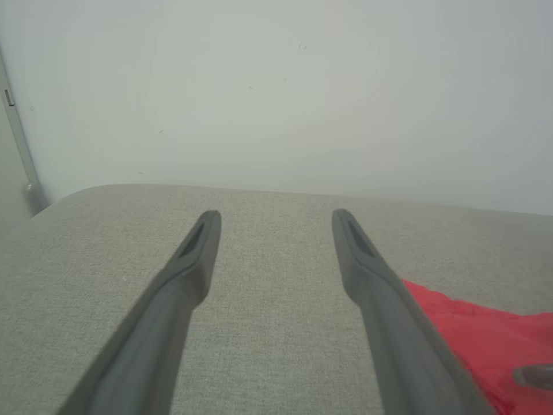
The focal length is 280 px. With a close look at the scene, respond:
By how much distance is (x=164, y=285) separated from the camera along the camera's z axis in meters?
0.074

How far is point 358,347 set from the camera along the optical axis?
24.6 cm

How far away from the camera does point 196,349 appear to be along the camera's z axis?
0.778ft

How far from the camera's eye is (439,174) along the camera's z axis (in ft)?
2.318

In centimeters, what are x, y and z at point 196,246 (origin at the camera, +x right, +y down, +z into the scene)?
(-2.4, 1.2, 8.7)

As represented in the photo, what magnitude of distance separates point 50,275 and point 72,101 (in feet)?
1.709

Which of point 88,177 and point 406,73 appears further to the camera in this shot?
point 88,177

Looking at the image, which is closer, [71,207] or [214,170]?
[71,207]

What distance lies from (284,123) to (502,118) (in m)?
0.526

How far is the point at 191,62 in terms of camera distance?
0.599m

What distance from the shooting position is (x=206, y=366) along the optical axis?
0.741ft

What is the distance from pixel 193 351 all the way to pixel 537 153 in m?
0.901

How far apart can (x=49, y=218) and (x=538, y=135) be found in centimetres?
103.0

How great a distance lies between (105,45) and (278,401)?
71.4cm

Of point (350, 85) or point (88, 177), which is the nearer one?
point (350, 85)

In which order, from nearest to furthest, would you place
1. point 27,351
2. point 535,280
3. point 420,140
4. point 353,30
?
point 27,351, point 535,280, point 353,30, point 420,140

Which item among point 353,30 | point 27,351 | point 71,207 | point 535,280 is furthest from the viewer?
point 353,30

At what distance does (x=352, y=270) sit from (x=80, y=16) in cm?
75.7

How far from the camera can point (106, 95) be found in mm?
638

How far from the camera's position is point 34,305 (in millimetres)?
267

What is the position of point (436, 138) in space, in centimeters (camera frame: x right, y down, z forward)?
(39.2, -16.8, 66.4)

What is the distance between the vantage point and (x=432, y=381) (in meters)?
0.053

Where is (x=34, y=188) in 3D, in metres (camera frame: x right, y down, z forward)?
(-0.630, -0.050, 0.739)
